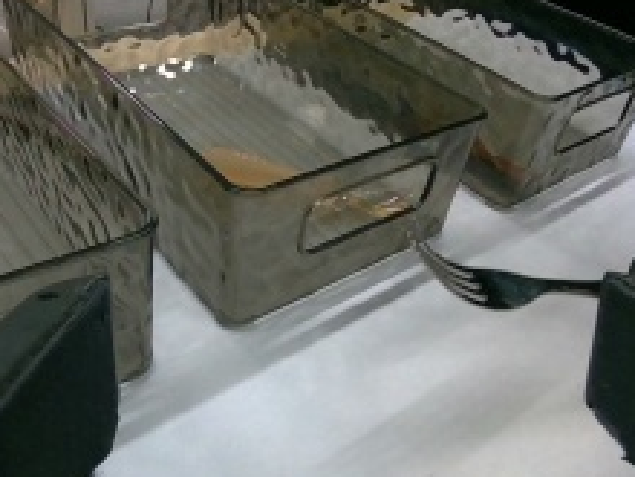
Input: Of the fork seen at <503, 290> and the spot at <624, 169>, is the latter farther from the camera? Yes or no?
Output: yes
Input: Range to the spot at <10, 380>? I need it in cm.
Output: 7
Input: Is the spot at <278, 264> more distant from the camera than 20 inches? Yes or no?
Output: no
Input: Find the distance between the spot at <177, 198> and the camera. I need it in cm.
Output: 28
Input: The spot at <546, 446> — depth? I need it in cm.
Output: 26
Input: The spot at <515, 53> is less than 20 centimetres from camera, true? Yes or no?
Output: no
